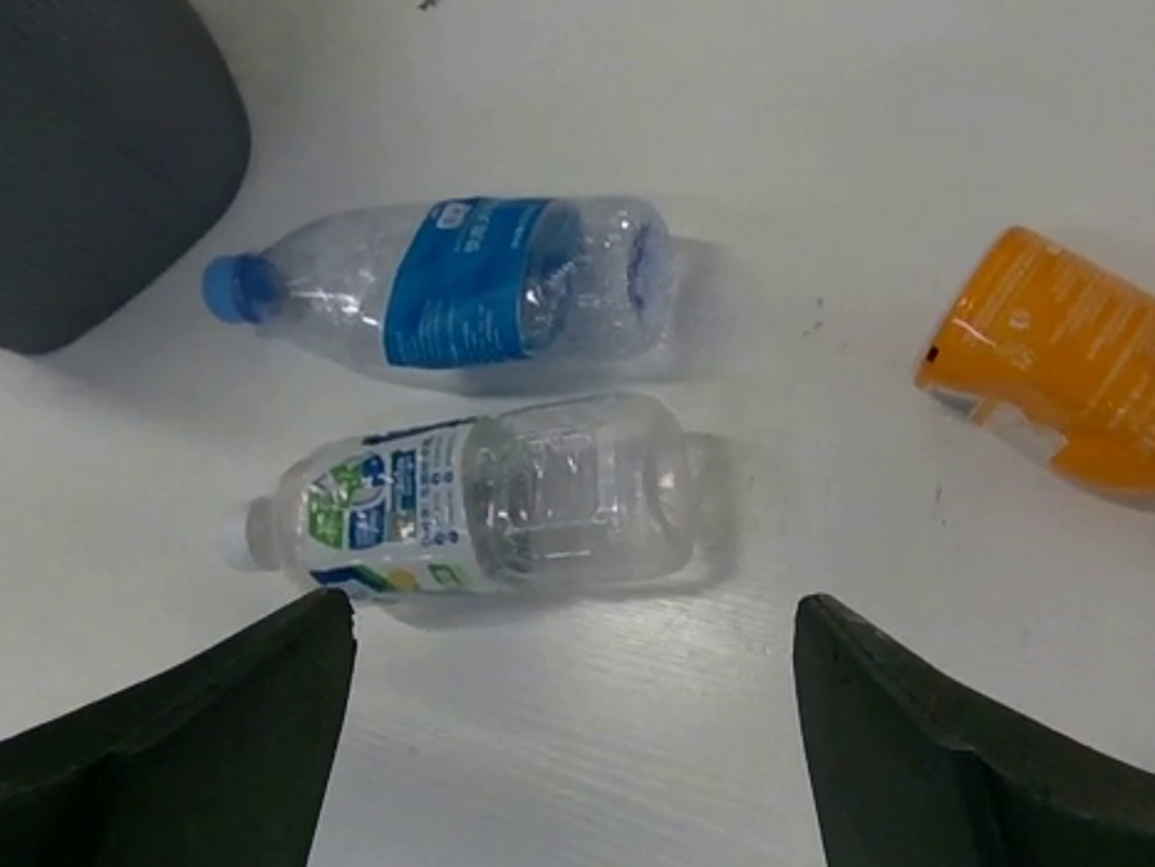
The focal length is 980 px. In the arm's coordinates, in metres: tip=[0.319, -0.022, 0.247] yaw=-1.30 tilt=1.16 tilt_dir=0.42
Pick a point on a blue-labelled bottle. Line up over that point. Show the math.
Blue-labelled bottle: pixel (467, 283)
Where the gripper would land: (797, 693)
Gap right in the picture ≈ -0.116 m
Gap up in the picture ≈ 0.160 m
Picture right, in the arm's axes = (cos(yaw), sin(yaw)) = (cos(-1.30), sin(-1.30)) = (0.267, -0.964)
Picture up, in the arm's axes = (-sin(yaw), cos(yaw)) = (0.964, 0.267)
Move = gap right * picture right + gap up * picture up = -0.116 * (0.267, -0.964) + 0.160 * (0.964, 0.267) = (0.123, 0.155) m
New position = tip + move = (0.319, -0.022) + (0.123, 0.155) = (0.442, 0.133) m
Distance to move = sqrt(0.123^2 + 0.155^2) = 0.198 m
Lined up before the move (within 0.02 m)? 0.198 >= 0.02, so no
